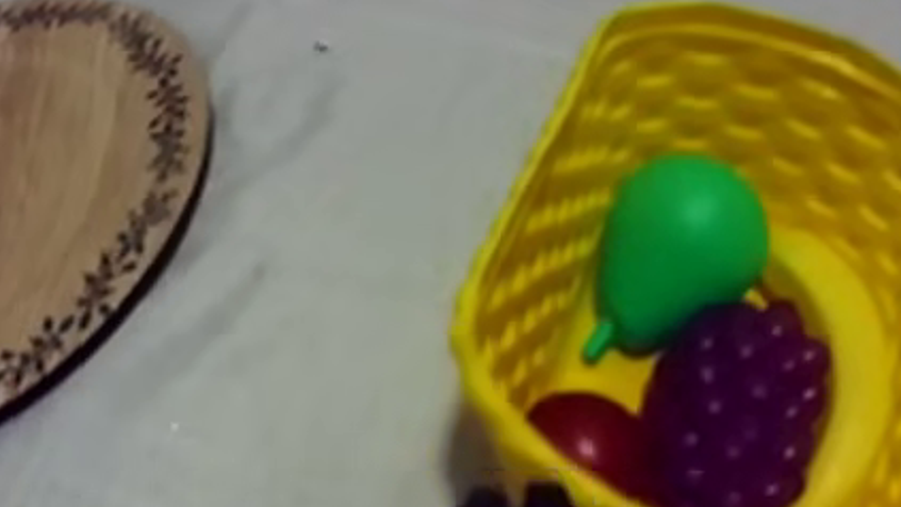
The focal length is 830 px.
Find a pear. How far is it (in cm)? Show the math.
Position in the image: (680, 241)
Opposite edges: (670, 336), (698, 155)
Span in the image = √((698 - 670)² + (336 - 155)²) = 183 px
Physical span ≈ 6.8 cm
Distance from the camera = focal length × physical span / span in the image = 830 × 6.8 / 183 = 30.8 cm
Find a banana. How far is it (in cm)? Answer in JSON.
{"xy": [859, 384], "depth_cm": 30.5}
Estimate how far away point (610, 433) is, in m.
0.27
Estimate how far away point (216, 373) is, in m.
0.30
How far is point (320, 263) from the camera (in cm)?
33.4
